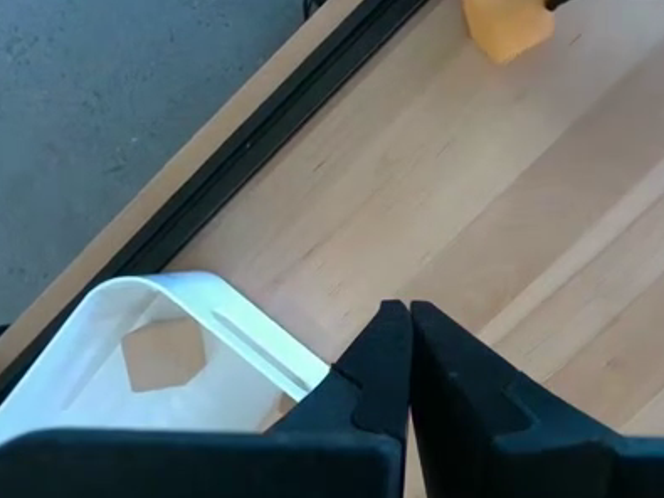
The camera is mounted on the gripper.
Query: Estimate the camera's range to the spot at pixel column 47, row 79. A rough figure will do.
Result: about 115 cm
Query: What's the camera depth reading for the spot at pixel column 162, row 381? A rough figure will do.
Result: about 29 cm
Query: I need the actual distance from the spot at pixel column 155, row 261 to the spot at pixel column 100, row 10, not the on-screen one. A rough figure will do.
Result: about 104 cm
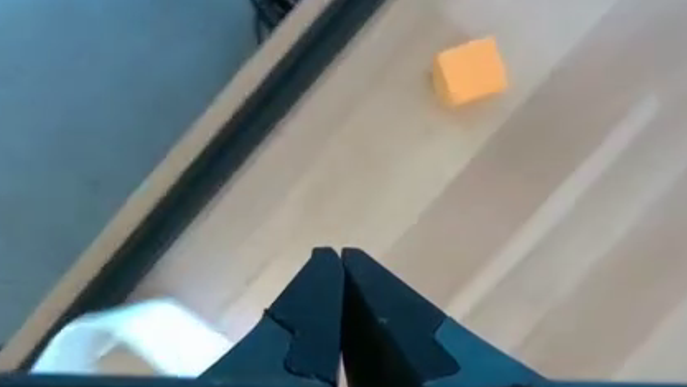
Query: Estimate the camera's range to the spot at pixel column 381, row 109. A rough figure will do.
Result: about 32 cm
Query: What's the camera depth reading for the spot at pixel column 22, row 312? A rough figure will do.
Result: about 118 cm
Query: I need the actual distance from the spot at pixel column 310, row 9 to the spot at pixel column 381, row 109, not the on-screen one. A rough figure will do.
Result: about 7 cm
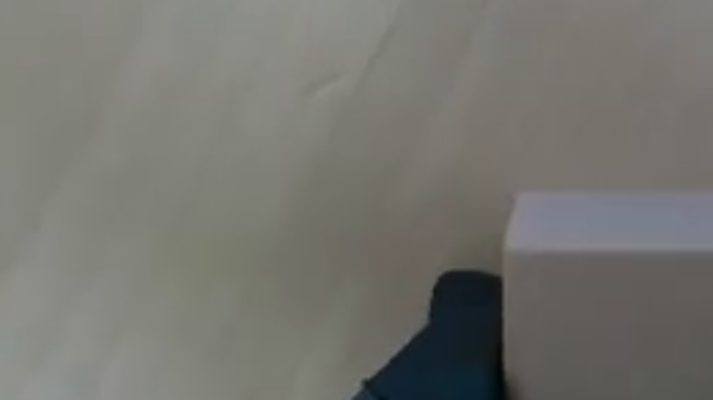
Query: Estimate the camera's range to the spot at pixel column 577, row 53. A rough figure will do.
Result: about 9 cm
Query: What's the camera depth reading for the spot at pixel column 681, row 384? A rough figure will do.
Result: about 7 cm
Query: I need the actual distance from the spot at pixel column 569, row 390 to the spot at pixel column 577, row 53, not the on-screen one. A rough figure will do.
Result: about 4 cm
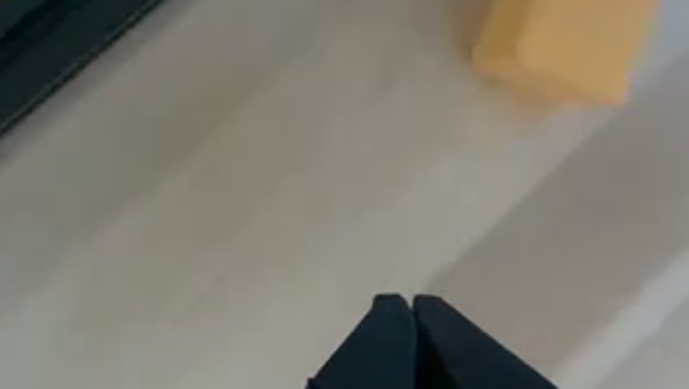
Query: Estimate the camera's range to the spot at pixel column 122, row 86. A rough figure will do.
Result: about 18 cm
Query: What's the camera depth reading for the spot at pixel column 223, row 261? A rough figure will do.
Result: about 19 cm
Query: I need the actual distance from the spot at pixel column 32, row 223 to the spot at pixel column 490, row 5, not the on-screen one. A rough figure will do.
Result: about 13 cm
